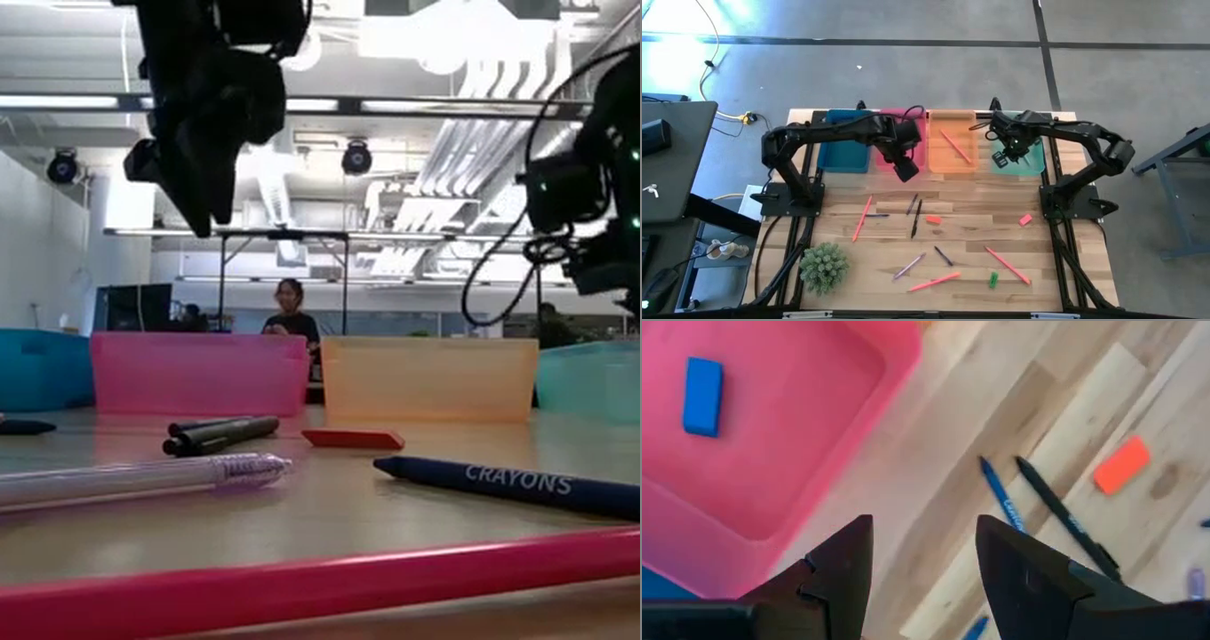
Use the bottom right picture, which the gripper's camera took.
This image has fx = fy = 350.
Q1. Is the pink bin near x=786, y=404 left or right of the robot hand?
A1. left

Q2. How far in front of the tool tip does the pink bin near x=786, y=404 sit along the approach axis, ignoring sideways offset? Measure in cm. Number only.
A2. 14.4

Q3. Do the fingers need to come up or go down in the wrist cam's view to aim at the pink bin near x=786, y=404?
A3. up

